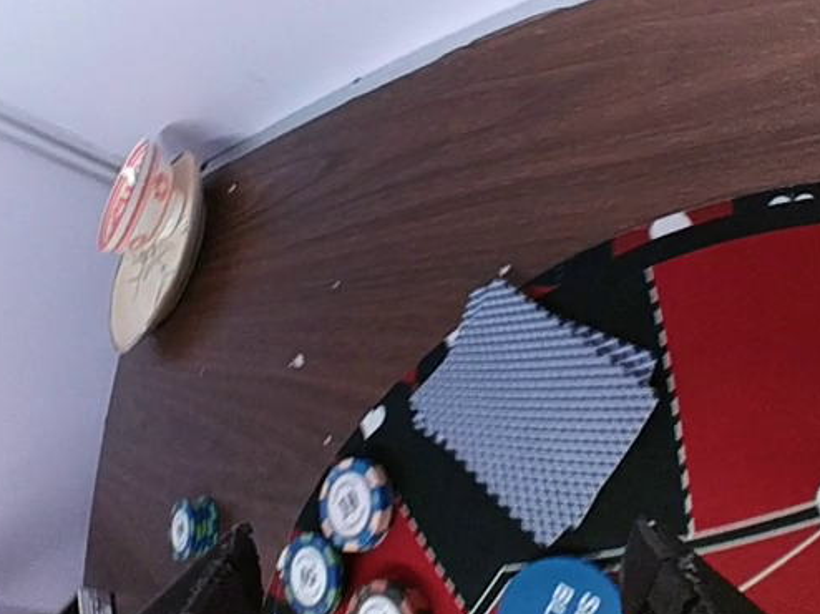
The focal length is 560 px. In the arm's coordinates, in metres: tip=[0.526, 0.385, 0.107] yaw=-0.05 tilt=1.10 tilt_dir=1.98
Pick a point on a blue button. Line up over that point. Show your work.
Blue button: pixel (558, 613)
Going straight down, the gripper lands at: (641, 543)
Offset right in the picture ≈ -0.028 m
Offset up in the picture ≈ -0.020 m
Picture right, in the arm's axes = (cos(yaw), sin(yaw)) = (cos(-0.05), sin(-0.05)) = (0.999, -0.050)
Picture up, in the arm's axes = (-sin(yaw), cos(yaw)) = (0.050, 0.999)
Move = offset right × picture right + offset up × picture up = -0.028 × (0.999, -0.050) + (-0.020) × (0.050, 0.999) = (-0.029, -0.019) m
New position = tip + move = (0.526, 0.385) + (-0.029, -0.019) = (0.497, 0.366) m
Length of the move = √((-0.029)² + (-0.019)²) = 0.035 m
Lined up to begin with (within 0.02 m)? 0.035 ≥ 0.02, so no
